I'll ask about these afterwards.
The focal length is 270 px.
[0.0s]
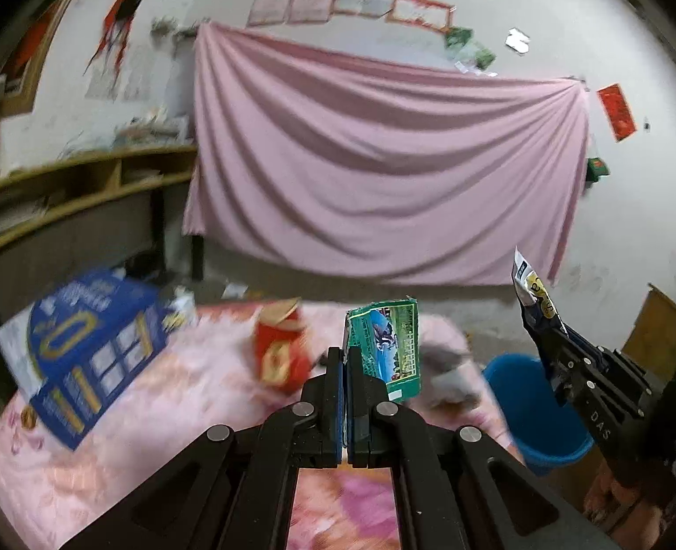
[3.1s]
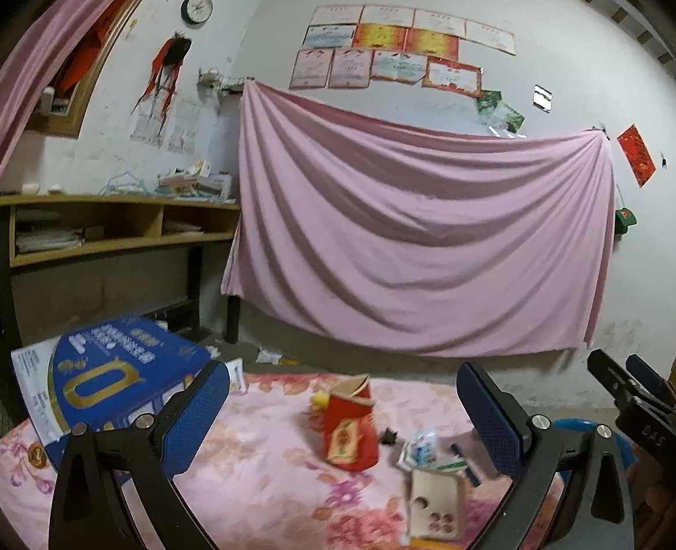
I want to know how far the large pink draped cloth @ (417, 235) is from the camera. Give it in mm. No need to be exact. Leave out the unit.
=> 1038
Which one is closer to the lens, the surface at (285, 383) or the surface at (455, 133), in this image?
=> surface at (285, 383)
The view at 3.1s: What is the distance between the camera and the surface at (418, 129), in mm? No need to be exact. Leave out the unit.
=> 972
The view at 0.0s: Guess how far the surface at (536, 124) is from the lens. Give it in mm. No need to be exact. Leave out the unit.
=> 821
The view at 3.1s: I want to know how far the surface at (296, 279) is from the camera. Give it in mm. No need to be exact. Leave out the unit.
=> 1098
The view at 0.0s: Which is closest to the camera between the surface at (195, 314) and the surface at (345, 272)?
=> surface at (195, 314)
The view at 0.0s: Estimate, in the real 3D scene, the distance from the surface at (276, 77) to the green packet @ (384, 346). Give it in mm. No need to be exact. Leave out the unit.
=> 1168
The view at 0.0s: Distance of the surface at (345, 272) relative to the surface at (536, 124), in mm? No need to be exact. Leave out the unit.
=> 1130
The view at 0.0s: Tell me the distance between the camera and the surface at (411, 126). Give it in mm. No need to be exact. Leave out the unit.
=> 938
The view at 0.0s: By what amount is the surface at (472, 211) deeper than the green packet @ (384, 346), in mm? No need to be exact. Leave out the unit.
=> 870
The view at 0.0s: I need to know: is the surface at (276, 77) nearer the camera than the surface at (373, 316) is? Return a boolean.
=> False
